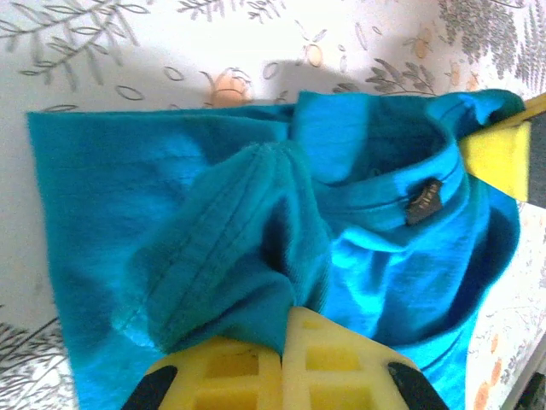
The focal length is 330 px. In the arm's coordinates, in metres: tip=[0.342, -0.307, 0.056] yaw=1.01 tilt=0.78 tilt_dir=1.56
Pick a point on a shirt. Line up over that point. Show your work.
Shirt: pixel (257, 248)
Where the gripper would land: (216, 294)
Error right in the image ≈ -0.010 m (measured in the arm's xy plane; from this camera angle, the point appears right of the landing spot)
Error up in the image ≈ 0.024 m
Image right, in the arm's axes = (cos(yaw), sin(yaw)) = (cos(1.01), sin(1.01)) = (0.532, 0.847)
Image up, in the arm's axes = (-sin(yaw), cos(yaw)) = (-0.847, 0.532)
Move = error right × image right + error up × image up = -0.010 × (0.532, 0.847) + 0.024 × (-0.847, 0.532) = (-0.026, 0.004) m
Target = tip + move = (0.342, -0.307) + (-0.026, 0.004) = (0.316, -0.303) m
Length of the move = √((-0.026)² + 0.004²) = 0.026 m
Lined up already (within 0.02 m)? 0.026 ≥ 0.02, so no
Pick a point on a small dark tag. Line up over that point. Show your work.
Small dark tag: pixel (423, 198)
Where the gripper would land: (216, 294)
Error right in the image ≈ 0.071 m
Error up in the image ≈ 0.032 m
Image right, in the arm's axes = (cos(yaw), sin(yaw)) = (cos(1.01), sin(1.01)) = (0.532, 0.847)
Image up, in the arm's axes = (-sin(yaw), cos(yaw)) = (-0.847, 0.532)
Move = error right × image right + error up × image up = 0.071 × (0.532, 0.847) + 0.032 × (-0.847, 0.532) = (0.011, 0.077) m
Target = tip + move = (0.342, -0.307) + (0.011, 0.077) = (0.353, -0.230) m
Length of the move = √(0.011² + 0.077²) = 0.078 m
Lined up already (within 0.02 m)? 0.078 ≥ 0.02, so no
